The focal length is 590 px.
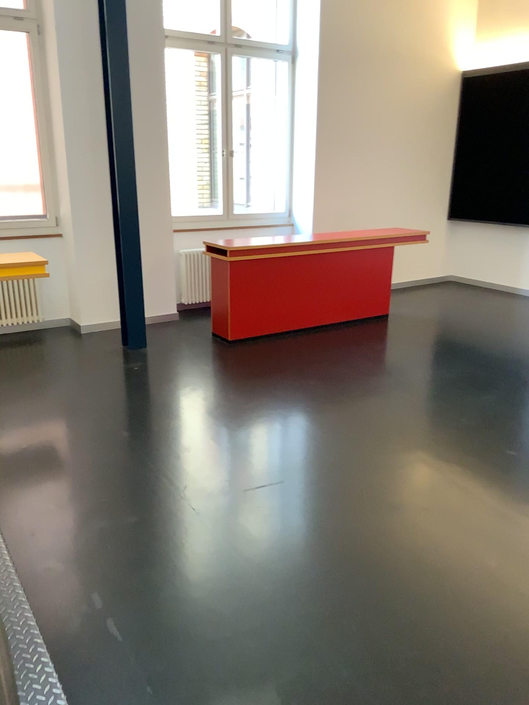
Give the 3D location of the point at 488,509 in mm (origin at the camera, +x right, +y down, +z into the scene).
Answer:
(1067, 784, 2787)

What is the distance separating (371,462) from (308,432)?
0.50 metres

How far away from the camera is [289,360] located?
4.89 m

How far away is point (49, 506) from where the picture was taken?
2764 millimetres

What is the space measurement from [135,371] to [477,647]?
10.5ft

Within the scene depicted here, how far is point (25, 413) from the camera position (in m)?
3.82

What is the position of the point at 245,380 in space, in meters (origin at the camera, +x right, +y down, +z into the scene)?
(-0.14, 0.27, 4.45)

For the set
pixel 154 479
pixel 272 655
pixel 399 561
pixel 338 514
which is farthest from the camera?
pixel 154 479

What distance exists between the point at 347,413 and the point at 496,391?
1.21 m

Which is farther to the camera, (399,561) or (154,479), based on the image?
(154,479)

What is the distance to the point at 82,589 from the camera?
7.30ft

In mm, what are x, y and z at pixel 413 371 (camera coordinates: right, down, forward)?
(1183, 213, 4621)

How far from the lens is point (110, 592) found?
2217 mm

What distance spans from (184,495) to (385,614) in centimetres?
115

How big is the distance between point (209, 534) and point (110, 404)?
1.64 m

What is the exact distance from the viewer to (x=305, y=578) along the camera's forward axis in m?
2.32

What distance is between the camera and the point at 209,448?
337 cm

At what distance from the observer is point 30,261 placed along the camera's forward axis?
4.30m

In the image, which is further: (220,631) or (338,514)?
(338,514)

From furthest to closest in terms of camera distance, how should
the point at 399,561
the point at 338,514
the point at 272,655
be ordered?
the point at 338,514, the point at 399,561, the point at 272,655

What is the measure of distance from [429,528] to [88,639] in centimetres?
150

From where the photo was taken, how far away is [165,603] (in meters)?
2.17
